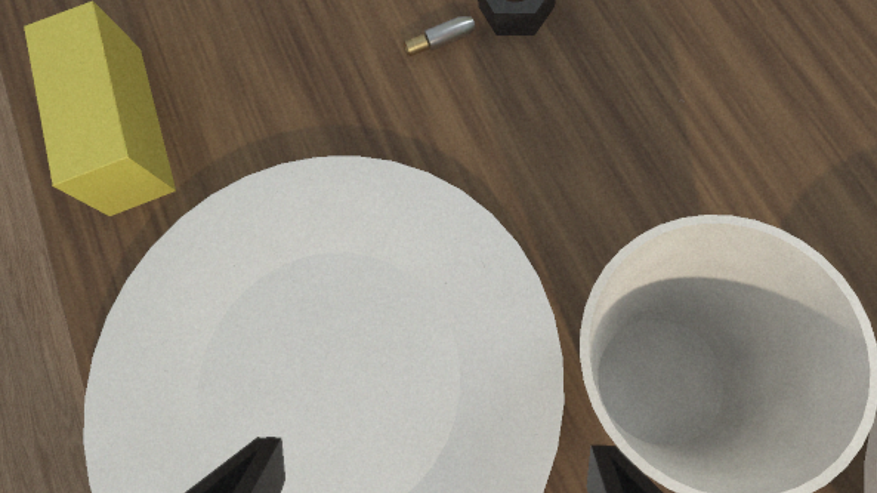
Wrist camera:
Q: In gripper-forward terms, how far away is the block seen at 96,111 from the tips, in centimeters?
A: 22.4 centimeters
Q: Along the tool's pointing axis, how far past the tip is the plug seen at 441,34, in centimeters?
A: 27.8 centimeters
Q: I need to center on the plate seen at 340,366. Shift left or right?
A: left
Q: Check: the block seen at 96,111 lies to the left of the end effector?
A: yes
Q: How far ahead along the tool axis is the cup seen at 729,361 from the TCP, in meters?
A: 0.156 meters
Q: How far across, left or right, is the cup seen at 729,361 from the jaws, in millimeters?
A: right by 122 millimeters
